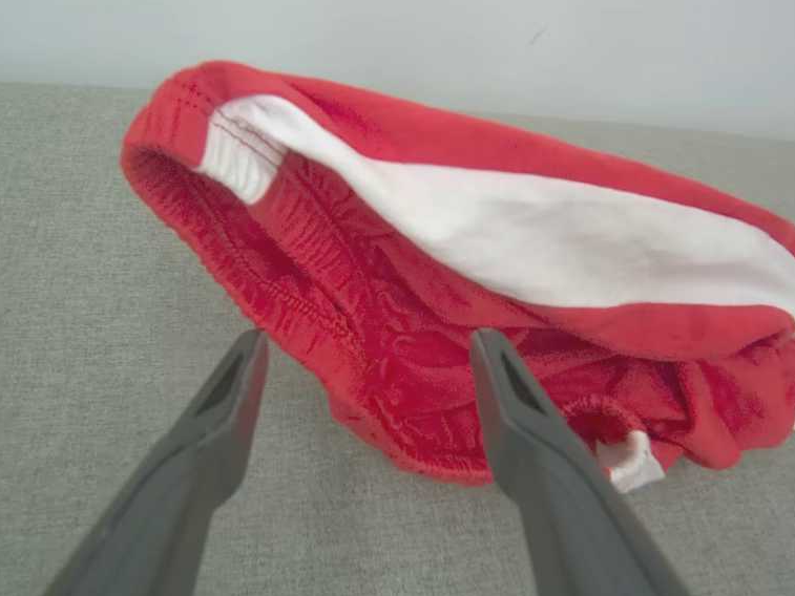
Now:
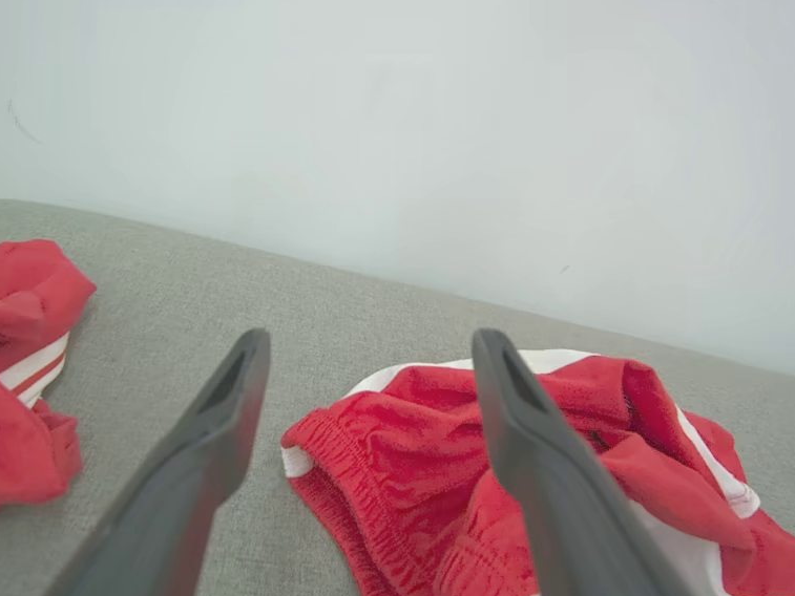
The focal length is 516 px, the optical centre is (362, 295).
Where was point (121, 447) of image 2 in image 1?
out of view
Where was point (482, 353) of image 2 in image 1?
on the gripper
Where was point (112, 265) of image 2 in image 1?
out of view
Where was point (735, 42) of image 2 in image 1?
out of view
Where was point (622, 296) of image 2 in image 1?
[606, 61]
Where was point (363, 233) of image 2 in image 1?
[259, 30]
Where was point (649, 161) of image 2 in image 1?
out of view
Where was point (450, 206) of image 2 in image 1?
out of view
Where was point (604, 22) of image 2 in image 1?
out of view
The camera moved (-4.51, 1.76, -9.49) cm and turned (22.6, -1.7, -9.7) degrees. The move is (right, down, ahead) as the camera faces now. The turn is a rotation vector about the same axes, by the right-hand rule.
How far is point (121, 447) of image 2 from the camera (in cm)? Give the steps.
Match in image 1: out of view, so can't triangulate
Estimated depth ≈ 22.7 cm
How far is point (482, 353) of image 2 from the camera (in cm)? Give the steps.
Match in image 1: it moves with the camera, so can't triangulate
Estimated depth ≈ 9.7 cm
